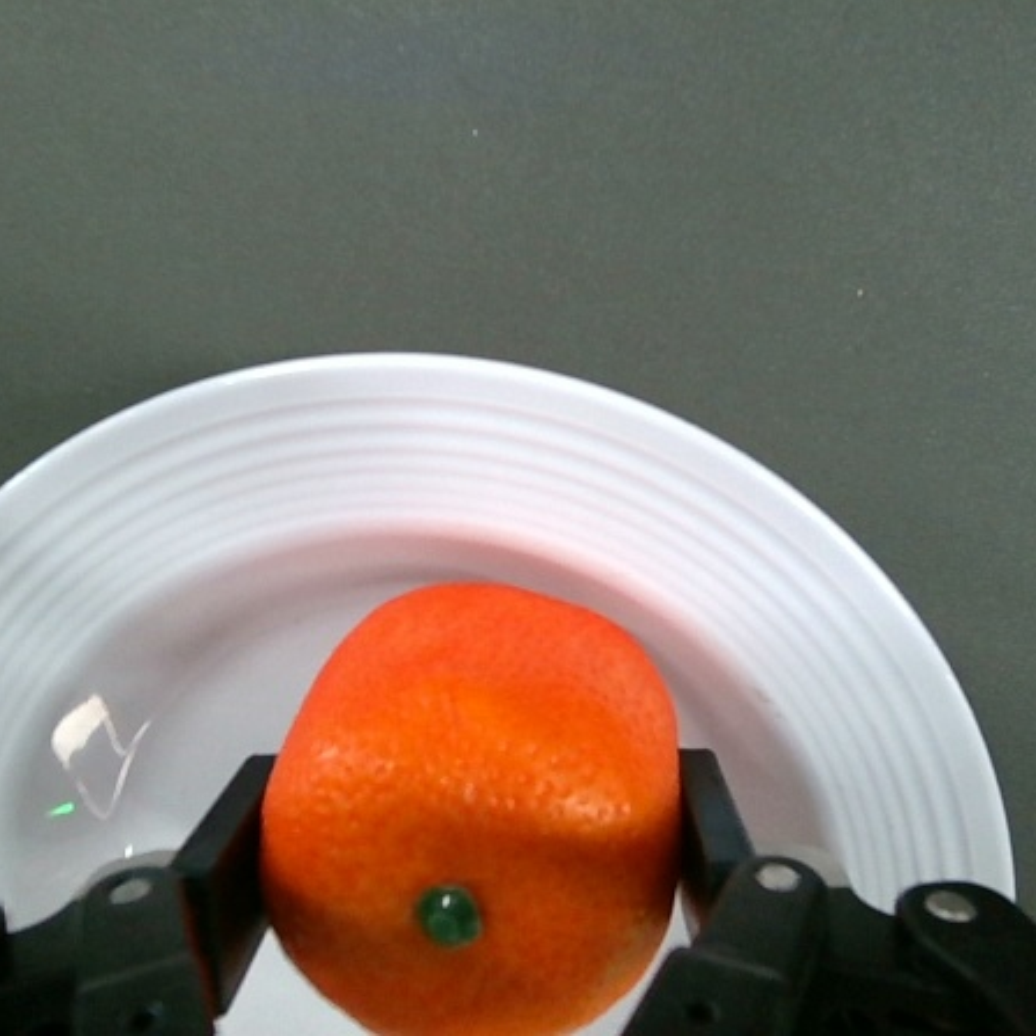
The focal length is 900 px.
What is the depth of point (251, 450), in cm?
15.6
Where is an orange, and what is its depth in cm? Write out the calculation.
Pixel: (469, 840)
Endpoints: (263, 810), (677, 810)
Span in the image = 677 - 263 = 414 px
True span ≈ 6.1 cm
Distance from the camera = focal length · true span / span in the image = 900 · 6.1 / 414 = 13.3 cm
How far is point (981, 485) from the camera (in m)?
0.178
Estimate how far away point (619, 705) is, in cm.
13.8
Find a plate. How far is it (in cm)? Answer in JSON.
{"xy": [119, 631], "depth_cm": 16.6}
